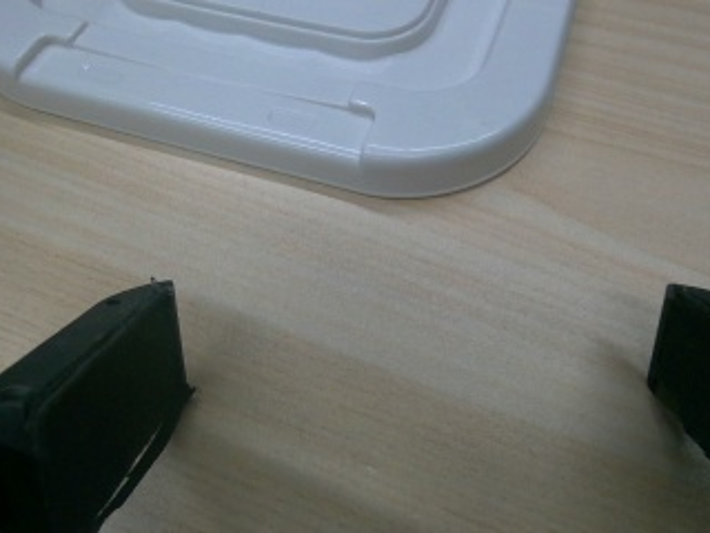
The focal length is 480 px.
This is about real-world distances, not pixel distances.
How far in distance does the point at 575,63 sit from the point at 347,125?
0.07m

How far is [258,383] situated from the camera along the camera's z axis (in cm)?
9.8

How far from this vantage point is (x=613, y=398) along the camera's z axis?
0.09 m

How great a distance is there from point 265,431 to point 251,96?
0.260ft

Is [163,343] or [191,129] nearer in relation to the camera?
[163,343]

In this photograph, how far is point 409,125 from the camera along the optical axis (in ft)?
0.37

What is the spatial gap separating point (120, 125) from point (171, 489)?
90 mm

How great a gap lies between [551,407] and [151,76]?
12.2 cm

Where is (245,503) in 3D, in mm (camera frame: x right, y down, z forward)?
(-20, 43, 88)

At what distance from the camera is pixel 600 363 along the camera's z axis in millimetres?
97

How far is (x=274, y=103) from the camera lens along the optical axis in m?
0.12

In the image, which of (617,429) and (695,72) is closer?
(617,429)

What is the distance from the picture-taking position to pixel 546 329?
10.1 centimetres

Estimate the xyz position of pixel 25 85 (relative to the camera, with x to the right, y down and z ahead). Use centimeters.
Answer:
(-8.5, -4.7, 12.7)

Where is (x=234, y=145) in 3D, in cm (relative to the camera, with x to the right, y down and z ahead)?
(-2.9, -2.9, 11.8)

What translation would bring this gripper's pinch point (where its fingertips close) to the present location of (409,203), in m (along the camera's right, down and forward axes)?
(0.000, -0.022, 0.004)

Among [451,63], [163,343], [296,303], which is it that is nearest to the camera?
[163,343]

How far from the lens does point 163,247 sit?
0.11 metres

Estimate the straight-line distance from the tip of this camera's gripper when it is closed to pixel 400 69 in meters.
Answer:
0.06

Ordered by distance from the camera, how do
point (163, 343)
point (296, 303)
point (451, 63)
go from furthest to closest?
point (451, 63) → point (296, 303) → point (163, 343)

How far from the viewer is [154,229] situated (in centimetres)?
11.6

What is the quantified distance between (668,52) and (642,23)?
13mm

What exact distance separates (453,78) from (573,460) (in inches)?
3.76

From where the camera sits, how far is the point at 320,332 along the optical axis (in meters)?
0.10

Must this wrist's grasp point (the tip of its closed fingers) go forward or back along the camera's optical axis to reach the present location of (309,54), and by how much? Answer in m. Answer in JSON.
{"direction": "forward", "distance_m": 0.020}

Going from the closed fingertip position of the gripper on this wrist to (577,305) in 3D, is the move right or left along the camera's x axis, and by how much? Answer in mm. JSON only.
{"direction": "right", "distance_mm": 36}

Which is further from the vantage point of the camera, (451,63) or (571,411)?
(451,63)
